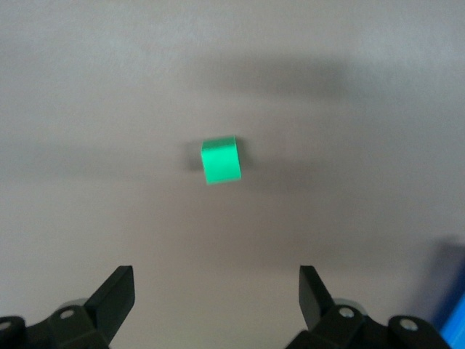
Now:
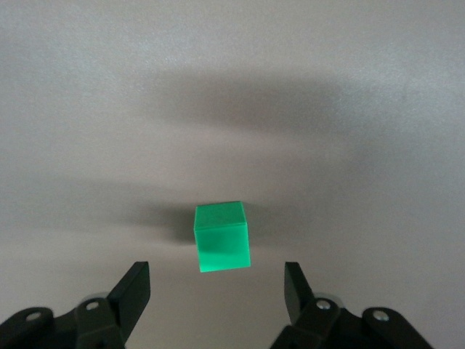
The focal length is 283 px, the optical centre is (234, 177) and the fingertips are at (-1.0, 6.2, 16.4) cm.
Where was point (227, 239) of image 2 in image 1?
[223, 158]
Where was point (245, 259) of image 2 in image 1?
[236, 172]
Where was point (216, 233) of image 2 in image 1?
[216, 153]
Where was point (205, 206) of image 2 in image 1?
[212, 141]
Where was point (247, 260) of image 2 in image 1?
[238, 172]
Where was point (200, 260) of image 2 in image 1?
[206, 174]
